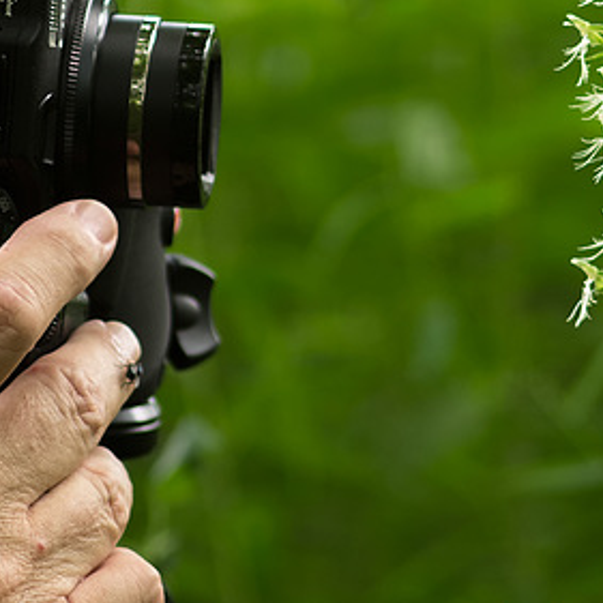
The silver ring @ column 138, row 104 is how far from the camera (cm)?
62.5 cm
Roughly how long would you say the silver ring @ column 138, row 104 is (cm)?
5.1 cm
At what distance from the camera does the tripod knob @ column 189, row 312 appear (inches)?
28.8 in
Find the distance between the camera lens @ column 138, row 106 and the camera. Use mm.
625 mm
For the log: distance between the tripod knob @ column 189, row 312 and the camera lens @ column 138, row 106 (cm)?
12.2 cm
